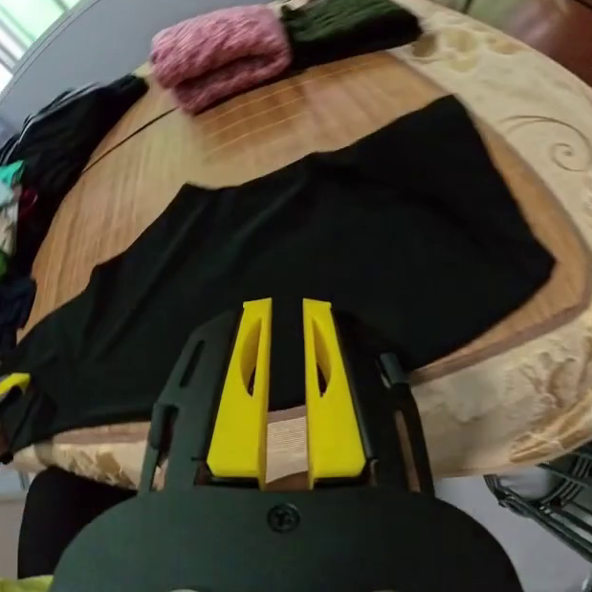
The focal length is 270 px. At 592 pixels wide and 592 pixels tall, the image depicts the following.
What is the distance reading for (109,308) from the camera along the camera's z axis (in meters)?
0.352

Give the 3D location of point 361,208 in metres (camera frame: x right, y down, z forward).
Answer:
(0.074, -0.099, 0.292)

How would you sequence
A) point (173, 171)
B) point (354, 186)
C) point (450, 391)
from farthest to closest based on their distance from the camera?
point (173, 171)
point (354, 186)
point (450, 391)

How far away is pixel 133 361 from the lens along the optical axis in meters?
0.313

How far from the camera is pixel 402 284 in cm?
24.8

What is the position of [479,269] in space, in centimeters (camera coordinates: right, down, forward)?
(18.1, -2.9, 22.8)

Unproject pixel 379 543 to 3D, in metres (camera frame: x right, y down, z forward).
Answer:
(0.017, 0.047, 0.036)

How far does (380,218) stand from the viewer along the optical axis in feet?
0.921

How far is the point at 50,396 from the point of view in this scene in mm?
343

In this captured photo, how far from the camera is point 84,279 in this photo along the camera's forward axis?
41.3 centimetres

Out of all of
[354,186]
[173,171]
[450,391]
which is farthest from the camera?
[173,171]

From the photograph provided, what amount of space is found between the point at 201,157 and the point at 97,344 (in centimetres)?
36.6

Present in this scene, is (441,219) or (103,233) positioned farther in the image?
(103,233)

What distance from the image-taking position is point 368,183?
11.86 inches

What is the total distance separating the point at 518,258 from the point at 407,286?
0.126 metres

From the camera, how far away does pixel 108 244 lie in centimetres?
42.3

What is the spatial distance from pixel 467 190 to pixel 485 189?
25 millimetres

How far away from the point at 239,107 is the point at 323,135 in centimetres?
23.3

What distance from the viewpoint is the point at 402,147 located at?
29.9 centimetres

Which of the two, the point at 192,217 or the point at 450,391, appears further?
the point at 192,217

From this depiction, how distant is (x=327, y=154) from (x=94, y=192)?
58.0cm

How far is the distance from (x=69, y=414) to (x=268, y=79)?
771 millimetres

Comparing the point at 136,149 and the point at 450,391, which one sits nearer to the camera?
the point at 450,391
